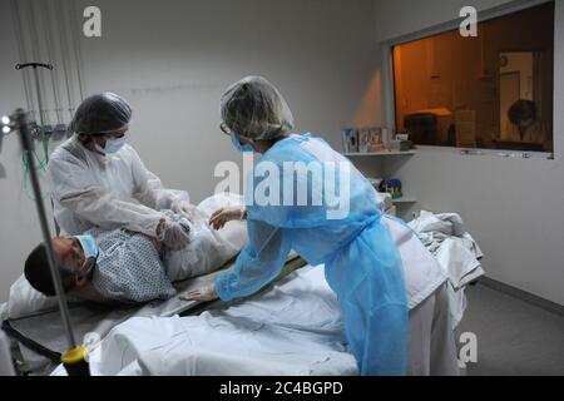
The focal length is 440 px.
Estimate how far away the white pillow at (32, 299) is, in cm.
166.5
